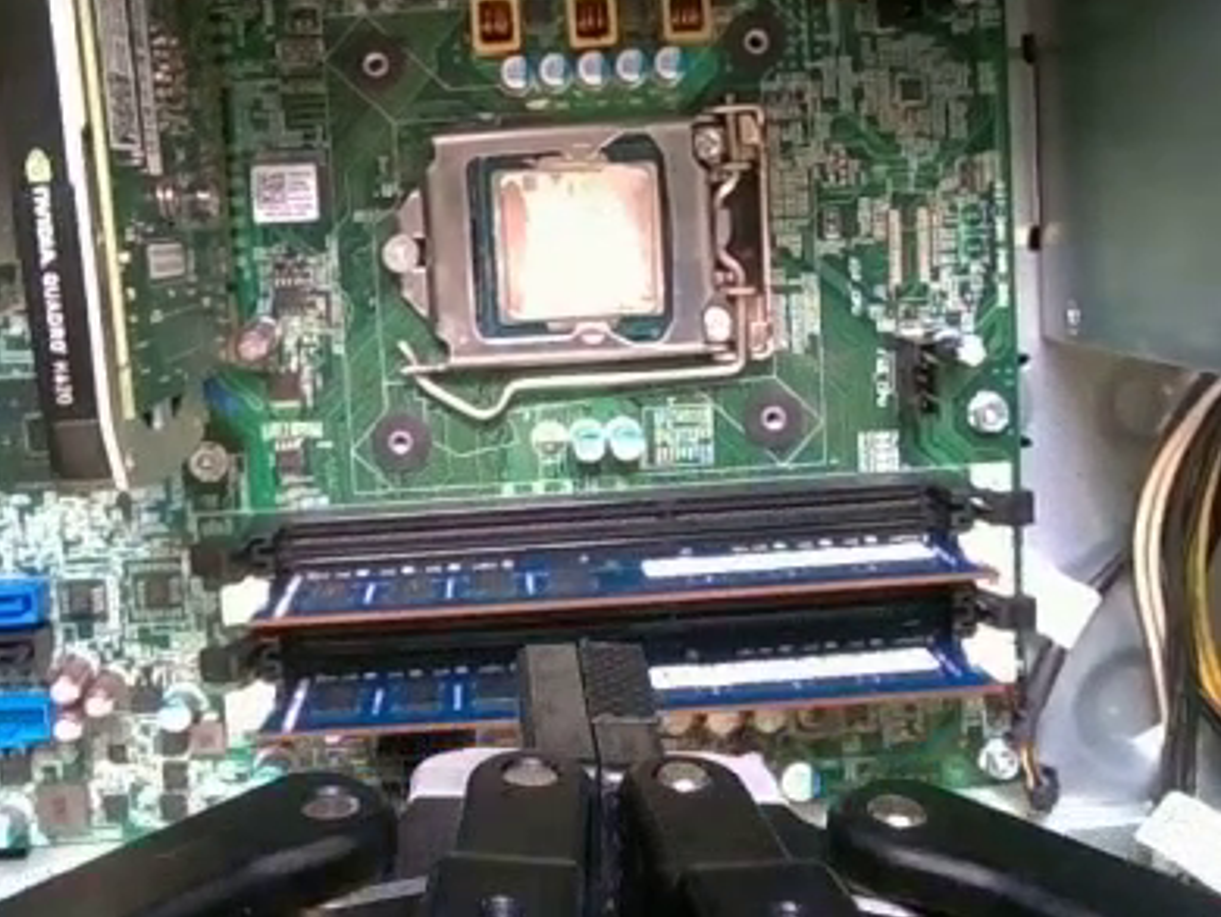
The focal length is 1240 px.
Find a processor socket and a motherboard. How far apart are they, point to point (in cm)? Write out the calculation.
Processor socket: at (596, 248), depth ~ 24.2 cm
Motherboard: at (374, 101), depth ~ 24.5 cm
Gap in the image plane ~ 5.2 cm
Depth gap = 24.5 - 24.2 = 0.3 cm
Total distance = sqrt(gap in the image plane**2 + depth gap**2) = sqrt(5.2**2 + 0.3**2) = 5.2 cm
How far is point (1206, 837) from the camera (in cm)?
22.9
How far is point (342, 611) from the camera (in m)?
0.225
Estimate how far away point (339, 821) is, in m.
0.109
